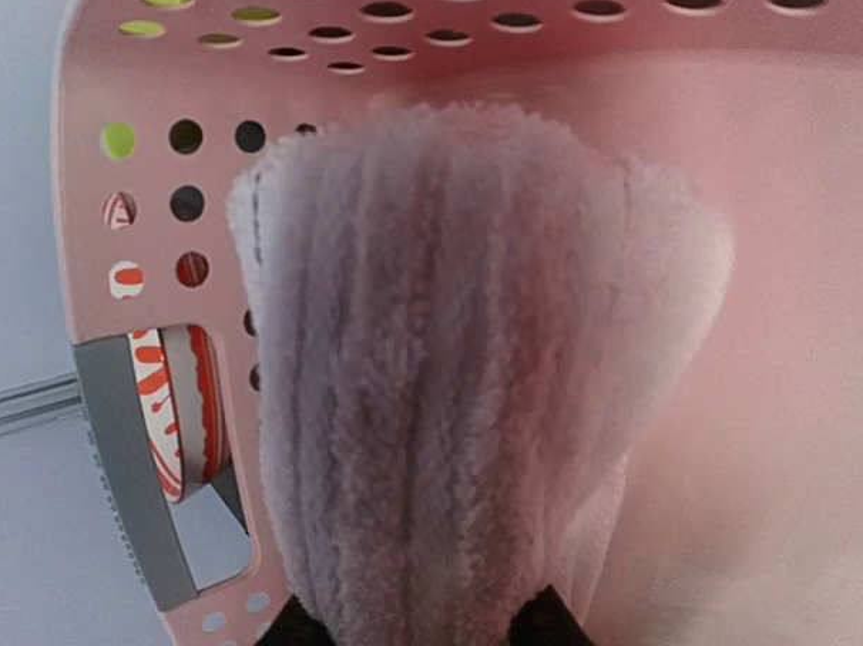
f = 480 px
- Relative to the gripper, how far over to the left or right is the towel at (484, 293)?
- Right by 0.3 inches
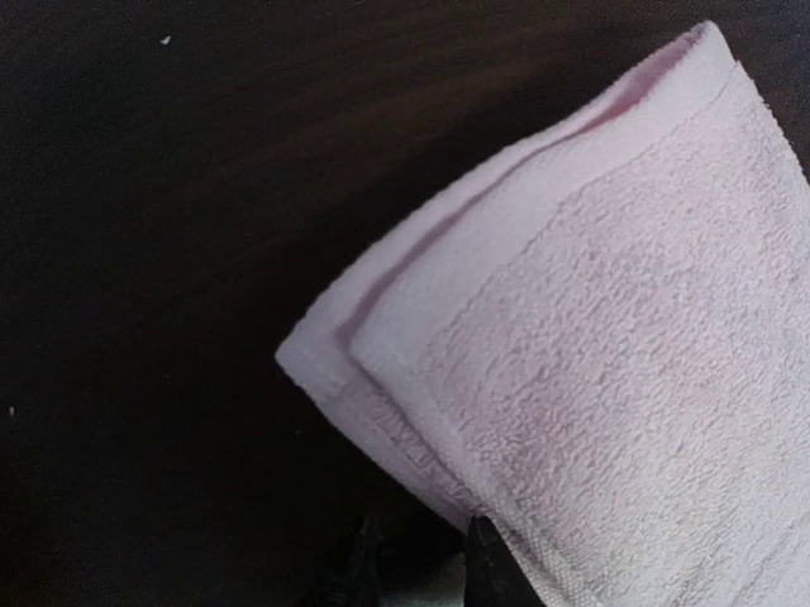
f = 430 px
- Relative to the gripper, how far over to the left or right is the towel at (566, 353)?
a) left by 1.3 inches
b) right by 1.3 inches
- b
